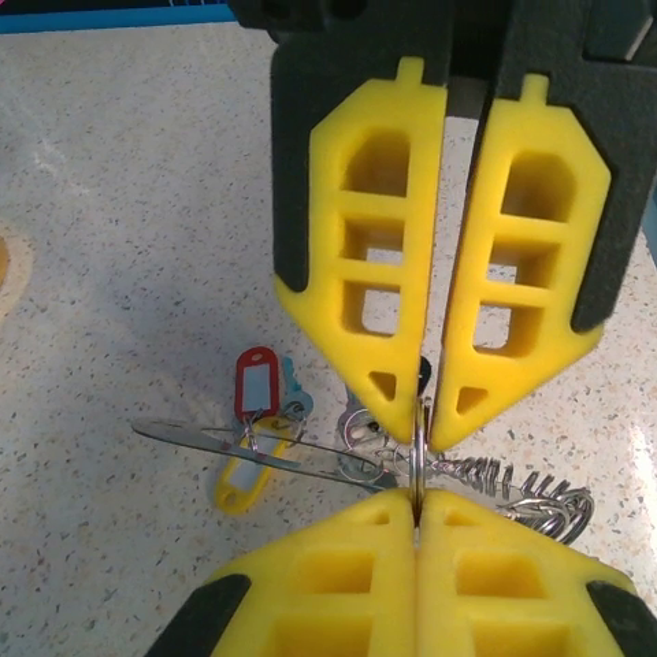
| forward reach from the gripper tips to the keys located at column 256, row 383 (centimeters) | 16.4 |
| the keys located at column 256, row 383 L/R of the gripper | left |
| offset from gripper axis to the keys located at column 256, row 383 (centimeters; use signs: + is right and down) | (-8.4, 7.8) |
